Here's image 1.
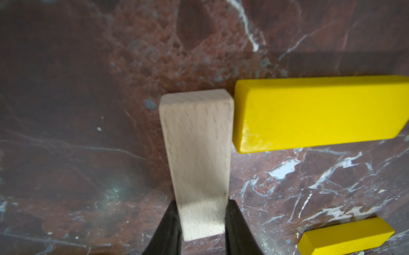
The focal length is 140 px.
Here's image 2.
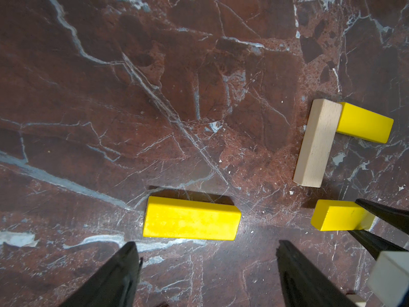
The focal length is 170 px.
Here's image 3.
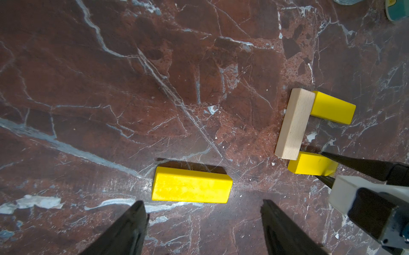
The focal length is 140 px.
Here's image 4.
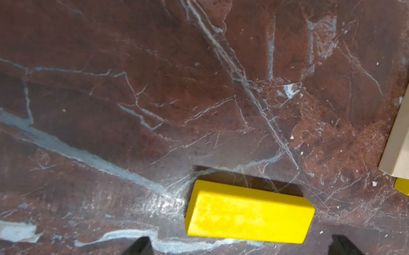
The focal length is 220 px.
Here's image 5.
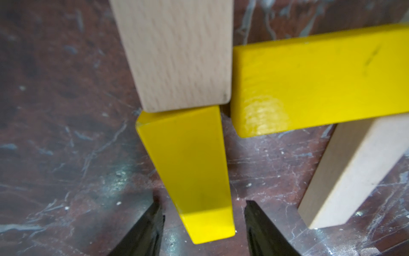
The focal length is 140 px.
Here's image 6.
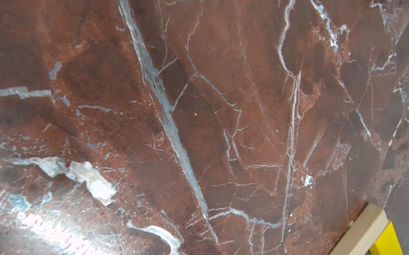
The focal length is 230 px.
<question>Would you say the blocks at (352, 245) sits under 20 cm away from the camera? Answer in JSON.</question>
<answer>{"answer": false}</answer>
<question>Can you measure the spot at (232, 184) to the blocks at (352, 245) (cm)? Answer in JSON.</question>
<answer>{"answer_cm": 18.2}</answer>
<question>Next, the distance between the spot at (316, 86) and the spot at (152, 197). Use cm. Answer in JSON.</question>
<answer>{"answer_cm": 14.8}</answer>
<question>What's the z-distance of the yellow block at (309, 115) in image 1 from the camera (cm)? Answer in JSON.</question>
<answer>{"answer_cm": 6.3}</answer>
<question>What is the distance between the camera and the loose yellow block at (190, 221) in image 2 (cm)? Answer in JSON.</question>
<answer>{"answer_cm": 15.8}</answer>
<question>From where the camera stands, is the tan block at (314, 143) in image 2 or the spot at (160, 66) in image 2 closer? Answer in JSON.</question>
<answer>{"answer": "spot at (160, 66) in image 2"}</answer>
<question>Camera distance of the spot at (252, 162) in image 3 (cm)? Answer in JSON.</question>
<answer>{"answer_cm": 19.8}</answer>
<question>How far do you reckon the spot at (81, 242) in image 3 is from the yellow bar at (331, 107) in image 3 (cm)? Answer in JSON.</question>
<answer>{"answer_cm": 34.5}</answer>
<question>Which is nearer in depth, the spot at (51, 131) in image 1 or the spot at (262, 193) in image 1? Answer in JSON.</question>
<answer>{"answer": "spot at (51, 131) in image 1"}</answer>
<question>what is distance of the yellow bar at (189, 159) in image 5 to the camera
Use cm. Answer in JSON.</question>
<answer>{"answer_cm": 5.8}</answer>
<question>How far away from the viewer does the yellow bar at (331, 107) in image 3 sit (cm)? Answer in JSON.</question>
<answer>{"answer_cm": 20.5}</answer>
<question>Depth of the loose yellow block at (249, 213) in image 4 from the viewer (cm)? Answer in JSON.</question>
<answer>{"answer_cm": 14.3}</answer>
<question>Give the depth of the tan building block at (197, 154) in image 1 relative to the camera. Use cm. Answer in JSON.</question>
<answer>{"answer_cm": 6.4}</answer>
